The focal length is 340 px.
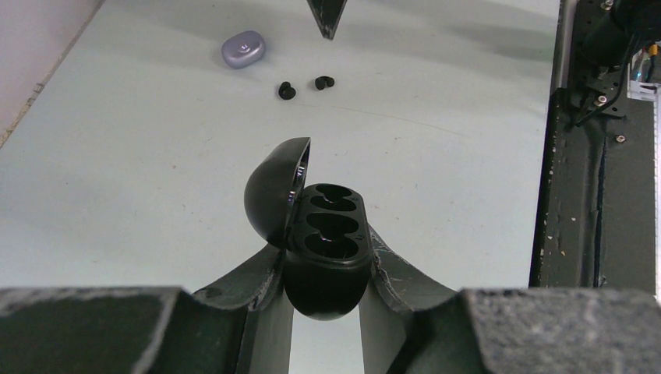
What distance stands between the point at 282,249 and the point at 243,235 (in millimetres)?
315

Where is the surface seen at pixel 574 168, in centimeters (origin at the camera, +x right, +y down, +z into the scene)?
(30.0, -2.3, 41.3)

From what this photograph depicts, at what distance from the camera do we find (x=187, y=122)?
1.516 feet

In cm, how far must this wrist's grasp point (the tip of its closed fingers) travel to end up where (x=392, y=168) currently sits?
29.1

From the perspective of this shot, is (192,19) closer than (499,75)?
No

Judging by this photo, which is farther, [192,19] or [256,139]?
[192,19]

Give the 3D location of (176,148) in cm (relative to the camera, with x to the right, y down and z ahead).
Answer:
(-21.0, -5.2, 44.9)

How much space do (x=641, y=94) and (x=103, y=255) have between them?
0.72 meters

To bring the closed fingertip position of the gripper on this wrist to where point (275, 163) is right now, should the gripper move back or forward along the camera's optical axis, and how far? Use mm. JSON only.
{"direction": "back", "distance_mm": 40}

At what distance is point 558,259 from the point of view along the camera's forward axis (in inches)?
14.86

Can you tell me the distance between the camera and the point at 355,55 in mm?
490

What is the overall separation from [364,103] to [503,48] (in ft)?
0.73

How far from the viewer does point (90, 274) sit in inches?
15.59

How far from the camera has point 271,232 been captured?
4.09 inches

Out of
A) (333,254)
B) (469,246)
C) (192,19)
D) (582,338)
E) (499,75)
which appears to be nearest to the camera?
(582,338)

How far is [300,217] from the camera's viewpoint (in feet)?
0.37

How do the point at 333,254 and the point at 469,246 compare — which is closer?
the point at 333,254

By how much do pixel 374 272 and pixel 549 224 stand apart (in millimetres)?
387

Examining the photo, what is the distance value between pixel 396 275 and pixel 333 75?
0.43m

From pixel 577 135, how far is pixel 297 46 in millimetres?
402

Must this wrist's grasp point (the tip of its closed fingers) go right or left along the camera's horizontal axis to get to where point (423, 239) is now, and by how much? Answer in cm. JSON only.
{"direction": "right", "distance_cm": 10.8}

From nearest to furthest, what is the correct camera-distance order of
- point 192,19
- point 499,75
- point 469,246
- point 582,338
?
point 582,338, point 469,246, point 499,75, point 192,19

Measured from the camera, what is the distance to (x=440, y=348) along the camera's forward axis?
0.04 metres

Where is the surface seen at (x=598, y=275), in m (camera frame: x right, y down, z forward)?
(0.294, 0.098, 0.368)

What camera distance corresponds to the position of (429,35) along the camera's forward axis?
0.50m

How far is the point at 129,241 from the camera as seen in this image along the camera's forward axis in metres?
0.41

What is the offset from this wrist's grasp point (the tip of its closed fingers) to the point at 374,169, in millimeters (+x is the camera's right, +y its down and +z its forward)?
(54, -42, 278)
